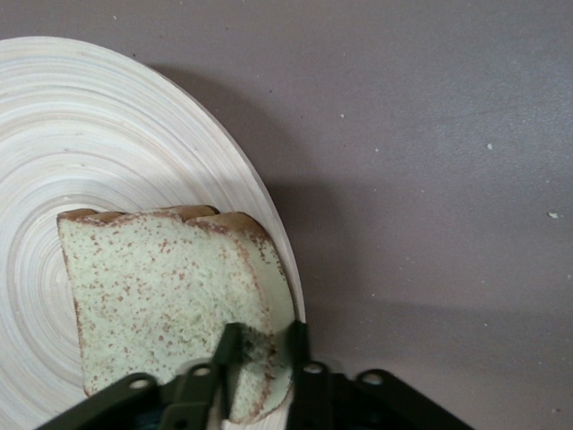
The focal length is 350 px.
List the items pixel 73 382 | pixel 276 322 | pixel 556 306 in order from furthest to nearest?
pixel 73 382, pixel 556 306, pixel 276 322

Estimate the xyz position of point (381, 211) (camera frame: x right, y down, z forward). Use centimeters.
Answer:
(4.9, -0.2, 18.4)

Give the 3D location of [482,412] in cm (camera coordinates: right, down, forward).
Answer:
(10.4, 10.6, 18.5)

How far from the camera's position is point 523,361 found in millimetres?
177

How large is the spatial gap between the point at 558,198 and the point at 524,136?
0.034m

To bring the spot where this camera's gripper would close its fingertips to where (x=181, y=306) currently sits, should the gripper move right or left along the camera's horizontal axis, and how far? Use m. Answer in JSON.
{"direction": "left", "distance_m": 0.041}

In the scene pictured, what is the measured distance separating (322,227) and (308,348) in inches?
2.92

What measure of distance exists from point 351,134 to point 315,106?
0.081 ft

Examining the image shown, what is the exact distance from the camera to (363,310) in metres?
0.193

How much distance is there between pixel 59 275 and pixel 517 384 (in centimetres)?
27.4

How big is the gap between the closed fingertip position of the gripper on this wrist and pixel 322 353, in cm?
5.3

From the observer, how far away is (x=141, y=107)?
171 millimetres

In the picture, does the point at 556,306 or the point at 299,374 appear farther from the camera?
the point at 556,306

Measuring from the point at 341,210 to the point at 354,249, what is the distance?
0.075 feet

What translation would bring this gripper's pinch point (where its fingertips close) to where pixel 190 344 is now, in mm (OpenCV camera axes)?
(-37, 2, 4)

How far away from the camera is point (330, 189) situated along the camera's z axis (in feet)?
0.619

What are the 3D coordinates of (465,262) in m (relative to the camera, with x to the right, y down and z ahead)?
(0.091, 0.024, 0.177)

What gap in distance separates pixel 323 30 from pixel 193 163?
0.096 m

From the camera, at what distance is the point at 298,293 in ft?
0.533

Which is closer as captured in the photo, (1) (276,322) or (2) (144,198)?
(1) (276,322)

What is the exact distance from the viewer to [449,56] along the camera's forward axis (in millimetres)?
167

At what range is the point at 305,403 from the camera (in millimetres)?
93

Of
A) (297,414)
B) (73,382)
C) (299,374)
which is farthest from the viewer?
(73,382)

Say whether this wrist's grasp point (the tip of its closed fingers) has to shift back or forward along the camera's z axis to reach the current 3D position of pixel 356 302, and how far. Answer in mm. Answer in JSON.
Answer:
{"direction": "forward", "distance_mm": 30}

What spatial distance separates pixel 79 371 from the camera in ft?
0.740

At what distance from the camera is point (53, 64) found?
0.172 m

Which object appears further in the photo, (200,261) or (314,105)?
(314,105)
